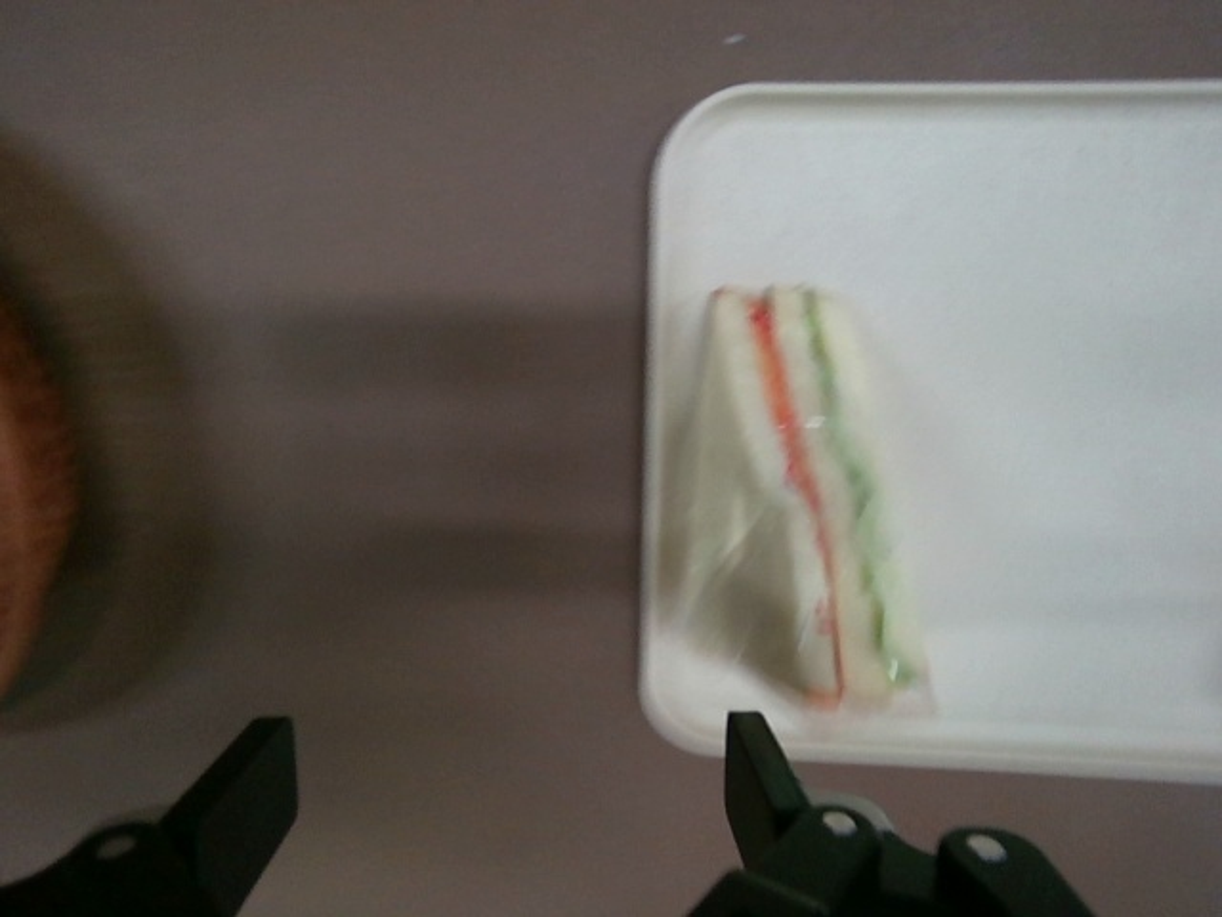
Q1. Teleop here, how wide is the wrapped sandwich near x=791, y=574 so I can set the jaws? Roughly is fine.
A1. 3 inches

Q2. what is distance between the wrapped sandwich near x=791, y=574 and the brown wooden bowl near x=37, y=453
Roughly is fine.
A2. 12 inches

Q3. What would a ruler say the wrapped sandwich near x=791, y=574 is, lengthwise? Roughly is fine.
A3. 6 inches

